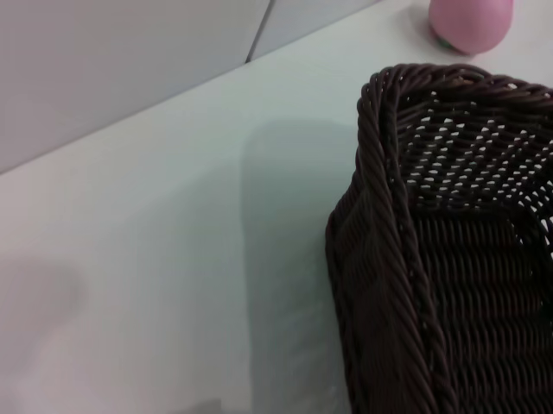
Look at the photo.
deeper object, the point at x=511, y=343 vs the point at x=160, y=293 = point at x=511, y=343
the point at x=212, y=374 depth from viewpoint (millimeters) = 250
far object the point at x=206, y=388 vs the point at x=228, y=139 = point at x=228, y=139
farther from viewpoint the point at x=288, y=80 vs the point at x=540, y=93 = point at x=288, y=80
